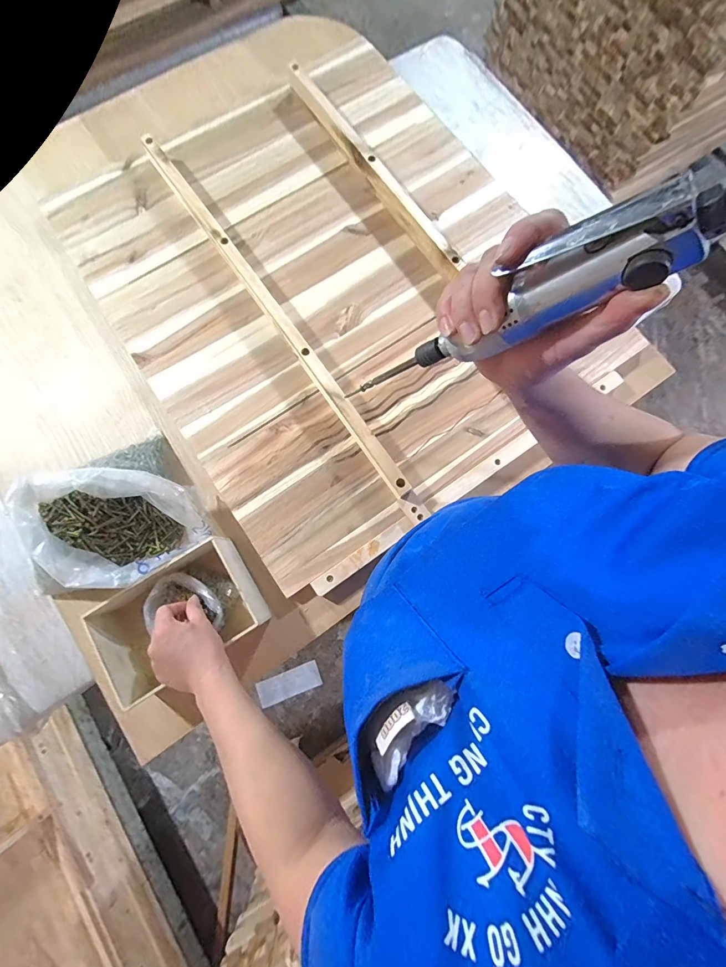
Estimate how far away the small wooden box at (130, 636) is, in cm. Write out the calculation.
Endpoints: (108, 680), (260, 590)
Real size ≈ 24.4 cm
Size in the image = √((260 - 108)² + (680 - 590)²) = 177 px
Focal length ≈ 380 px
Depth = focal length · real size / size in the image = 380 · 24.4 / 177 = 52.4 cm
